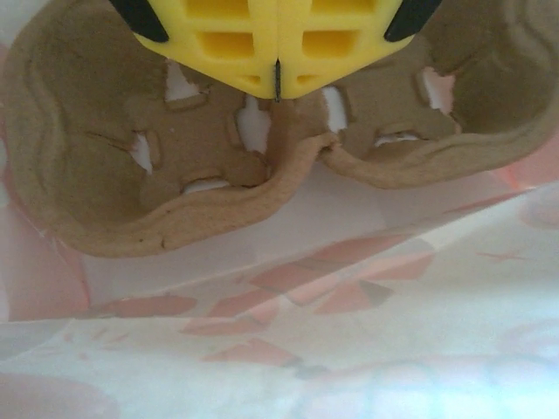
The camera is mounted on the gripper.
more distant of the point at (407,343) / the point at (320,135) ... The point at (407,343)
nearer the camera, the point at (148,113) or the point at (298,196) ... The point at (148,113)
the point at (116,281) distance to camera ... 149 millimetres
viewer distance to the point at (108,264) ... 150 millimetres
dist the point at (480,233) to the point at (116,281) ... 174 millimetres
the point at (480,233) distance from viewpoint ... 171 millimetres
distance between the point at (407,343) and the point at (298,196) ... 84 millimetres
